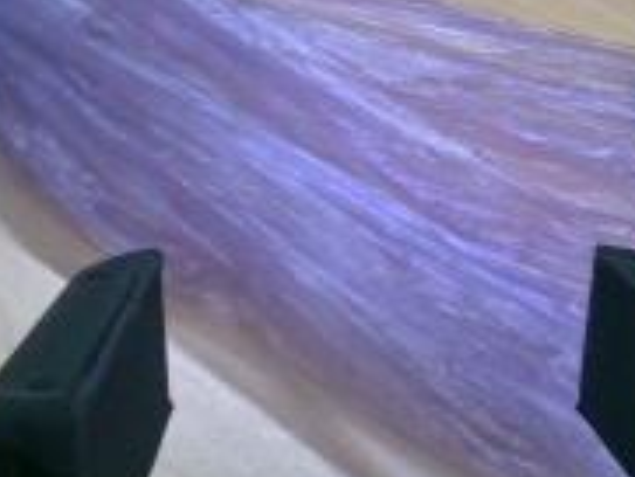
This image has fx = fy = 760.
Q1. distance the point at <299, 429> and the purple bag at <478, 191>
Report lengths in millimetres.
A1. 77

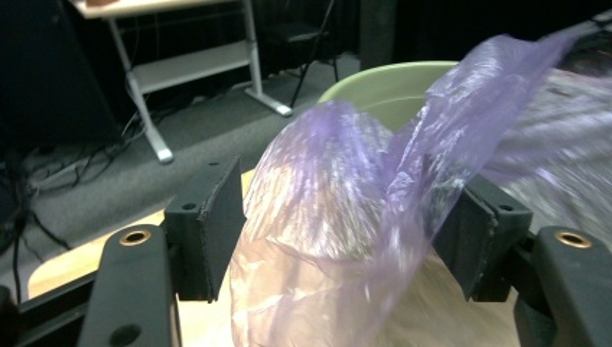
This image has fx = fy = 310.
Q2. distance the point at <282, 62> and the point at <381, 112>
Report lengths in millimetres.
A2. 2264

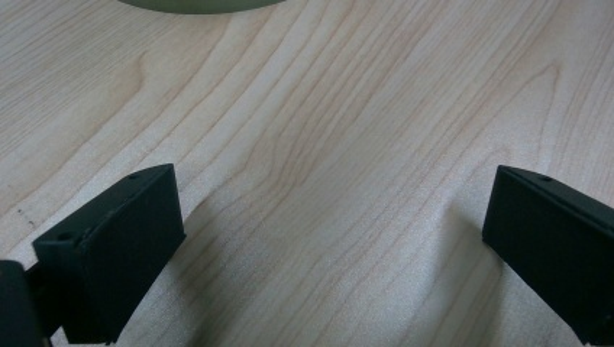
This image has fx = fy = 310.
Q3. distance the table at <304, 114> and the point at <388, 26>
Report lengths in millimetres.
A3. 57

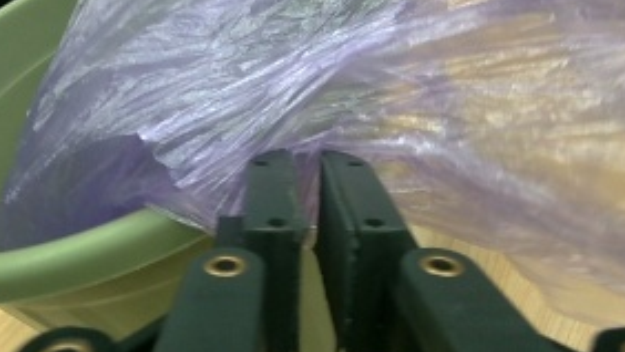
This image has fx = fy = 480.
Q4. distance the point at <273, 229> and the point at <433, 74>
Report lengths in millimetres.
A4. 61

